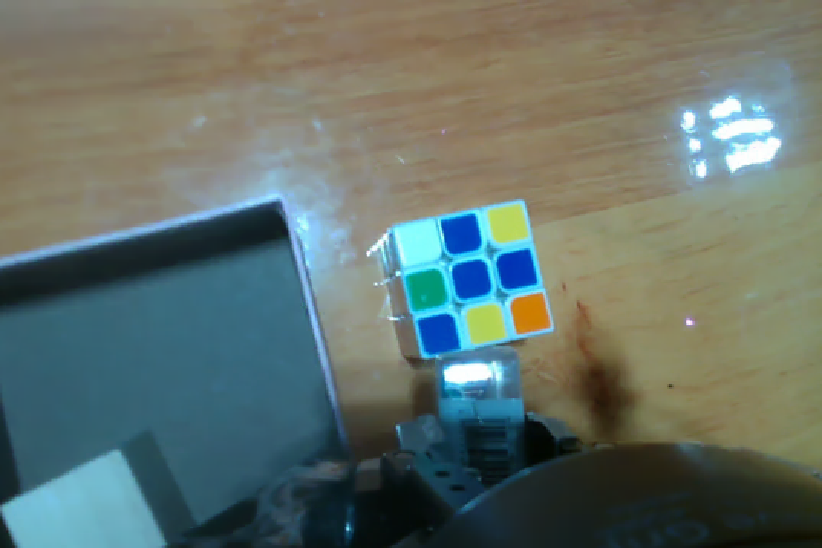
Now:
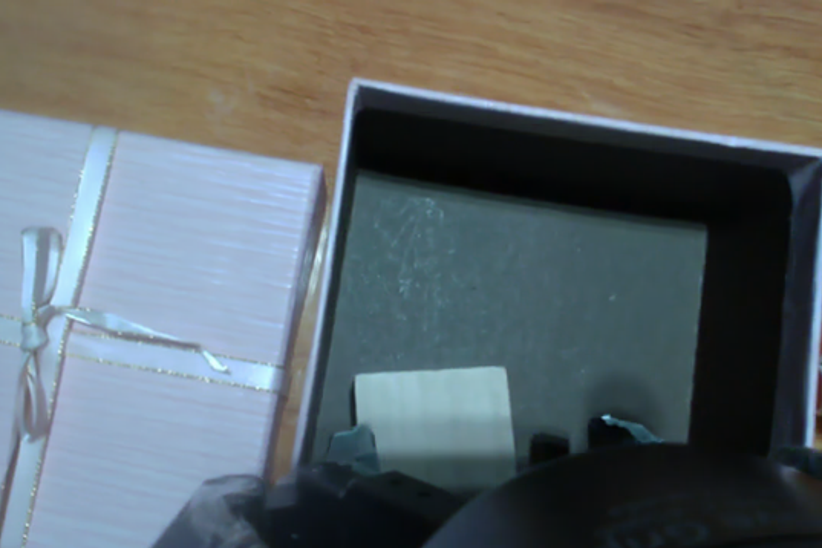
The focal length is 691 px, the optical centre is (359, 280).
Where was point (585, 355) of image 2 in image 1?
[232, 383]
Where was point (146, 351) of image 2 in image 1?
out of view
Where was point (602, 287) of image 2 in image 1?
[225, 322]
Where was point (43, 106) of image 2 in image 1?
out of view
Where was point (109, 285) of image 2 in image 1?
out of view
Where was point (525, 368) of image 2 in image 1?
[188, 414]
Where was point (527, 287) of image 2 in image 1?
[165, 348]
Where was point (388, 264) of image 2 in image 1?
[41, 378]
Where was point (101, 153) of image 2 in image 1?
out of view
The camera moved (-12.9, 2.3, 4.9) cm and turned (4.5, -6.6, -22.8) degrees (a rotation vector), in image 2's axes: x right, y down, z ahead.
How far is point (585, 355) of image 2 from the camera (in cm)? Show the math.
Match in image 1: (232, 383)
Lens distortion: small
Corrected for the turn = (232, 383) rotated by (-4.5, 6.6, 22.8) degrees = (270, 394)
Disparity in x = 270 - 585 = -315 px
Pixels from centre = 270 - 359 = -89 px
Depth = (focal length · move right - pixels from centre · move ahead) / disparity = (691 · (-12.9) - (-89) · 4.9) / (-315) = (-8913.9 - (-436.1)) / (-315) = -8477.8 / (-315) = 26.9 cm
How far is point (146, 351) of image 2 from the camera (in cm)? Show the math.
Match in image 1: out of view, so can't triangulate
Depth ≈ 23.9 cm
